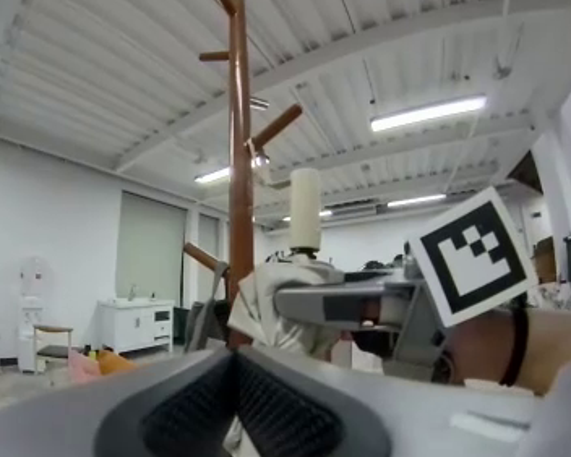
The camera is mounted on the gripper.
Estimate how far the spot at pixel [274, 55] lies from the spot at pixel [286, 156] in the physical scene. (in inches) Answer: 69.5 inches
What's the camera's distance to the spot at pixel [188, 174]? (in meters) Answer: 3.681 meters
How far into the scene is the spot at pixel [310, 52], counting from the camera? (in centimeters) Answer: 172.7 centimeters
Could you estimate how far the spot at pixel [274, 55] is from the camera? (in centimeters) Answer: 174.2 centimeters
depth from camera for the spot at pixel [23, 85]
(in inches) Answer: 48.1 inches
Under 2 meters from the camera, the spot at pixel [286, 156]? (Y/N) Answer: N
